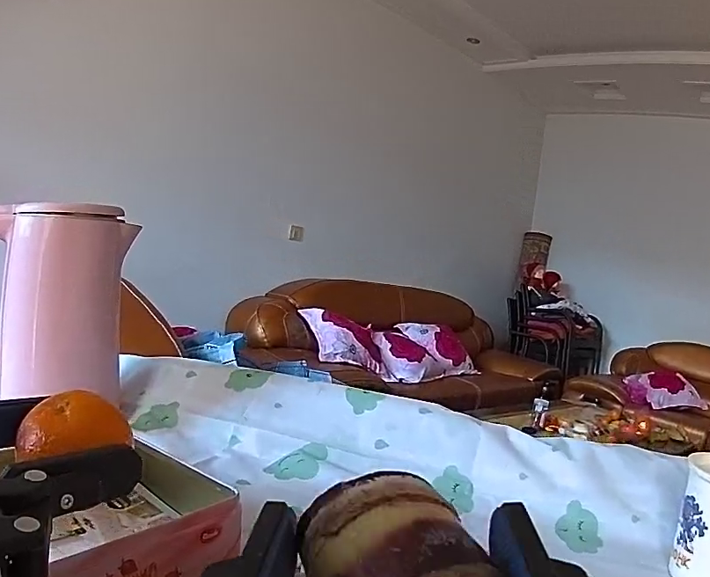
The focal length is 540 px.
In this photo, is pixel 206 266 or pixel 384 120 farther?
pixel 384 120

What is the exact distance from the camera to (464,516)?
1.380ft

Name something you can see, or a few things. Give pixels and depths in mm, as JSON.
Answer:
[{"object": "orange", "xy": [72, 424], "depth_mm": 165}, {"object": "open pink tin", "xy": [137, 562], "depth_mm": 240}]

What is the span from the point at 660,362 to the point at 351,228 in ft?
7.839

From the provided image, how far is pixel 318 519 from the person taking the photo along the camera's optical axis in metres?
0.103

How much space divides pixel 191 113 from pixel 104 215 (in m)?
2.479

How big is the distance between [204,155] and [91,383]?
2.515 metres

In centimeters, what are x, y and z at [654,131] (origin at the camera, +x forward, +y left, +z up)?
(405.6, -253.8, 146.6)

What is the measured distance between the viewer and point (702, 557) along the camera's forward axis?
302mm

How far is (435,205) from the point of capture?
4.002 m

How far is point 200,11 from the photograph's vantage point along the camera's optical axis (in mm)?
2646

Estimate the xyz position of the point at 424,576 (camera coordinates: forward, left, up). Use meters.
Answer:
(0.081, -0.011, -0.048)

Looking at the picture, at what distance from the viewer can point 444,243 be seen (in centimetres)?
410.2

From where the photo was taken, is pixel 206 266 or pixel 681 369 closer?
pixel 206 266

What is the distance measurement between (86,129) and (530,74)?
3382 millimetres

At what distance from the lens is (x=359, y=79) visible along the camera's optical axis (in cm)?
342.0

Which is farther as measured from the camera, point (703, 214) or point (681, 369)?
point (703, 214)

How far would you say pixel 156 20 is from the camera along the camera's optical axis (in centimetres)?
249.6
